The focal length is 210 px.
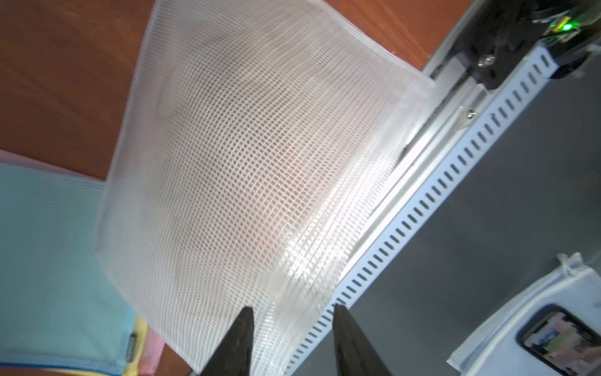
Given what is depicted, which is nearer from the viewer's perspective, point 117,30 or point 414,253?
point 117,30

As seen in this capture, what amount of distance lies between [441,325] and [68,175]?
0.533m

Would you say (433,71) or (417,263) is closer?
(433,71)

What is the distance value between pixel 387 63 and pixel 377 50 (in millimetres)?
17

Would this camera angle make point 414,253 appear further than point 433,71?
Yes

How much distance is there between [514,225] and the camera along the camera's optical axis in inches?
11.55

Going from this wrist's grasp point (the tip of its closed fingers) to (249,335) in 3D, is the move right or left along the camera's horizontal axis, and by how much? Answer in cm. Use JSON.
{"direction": "left", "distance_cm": 2.0}

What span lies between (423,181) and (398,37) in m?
0.159

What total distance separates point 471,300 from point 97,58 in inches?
21.77

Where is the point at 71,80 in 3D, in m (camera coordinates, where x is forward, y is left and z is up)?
(0.206, 0.221, 0.102)

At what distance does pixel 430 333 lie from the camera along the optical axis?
335 millimetres

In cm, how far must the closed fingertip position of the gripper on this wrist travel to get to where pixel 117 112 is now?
25.4

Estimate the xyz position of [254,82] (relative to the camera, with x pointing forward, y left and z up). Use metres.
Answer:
(0.160, 0.032, 0.077)

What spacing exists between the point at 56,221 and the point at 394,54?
1.368 ft

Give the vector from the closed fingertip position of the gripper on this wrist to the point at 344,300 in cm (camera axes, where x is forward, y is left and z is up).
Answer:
(20.8, -6.8, -9.8)

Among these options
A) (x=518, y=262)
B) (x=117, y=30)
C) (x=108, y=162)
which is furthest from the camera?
(x=518, y=262)

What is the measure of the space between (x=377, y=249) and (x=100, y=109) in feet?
1.157

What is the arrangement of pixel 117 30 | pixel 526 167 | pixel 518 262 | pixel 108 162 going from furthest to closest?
pixel 518 262, pixel 526 167, pixel 108 162, pixel 117 30

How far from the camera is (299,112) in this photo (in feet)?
0.528

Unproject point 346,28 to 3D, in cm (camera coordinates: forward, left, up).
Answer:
(21.4, -5.0, 15.5)

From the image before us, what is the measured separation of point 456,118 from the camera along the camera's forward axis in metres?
0.253

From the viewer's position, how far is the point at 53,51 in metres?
0.198

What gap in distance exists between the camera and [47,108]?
0.210 metres

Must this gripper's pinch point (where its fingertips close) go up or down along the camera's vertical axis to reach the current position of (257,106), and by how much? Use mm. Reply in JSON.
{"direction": "up", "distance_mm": 108}

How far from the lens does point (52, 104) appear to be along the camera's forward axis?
0.210 m

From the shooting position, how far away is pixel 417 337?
33.5cm

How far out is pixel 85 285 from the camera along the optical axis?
26.2cm
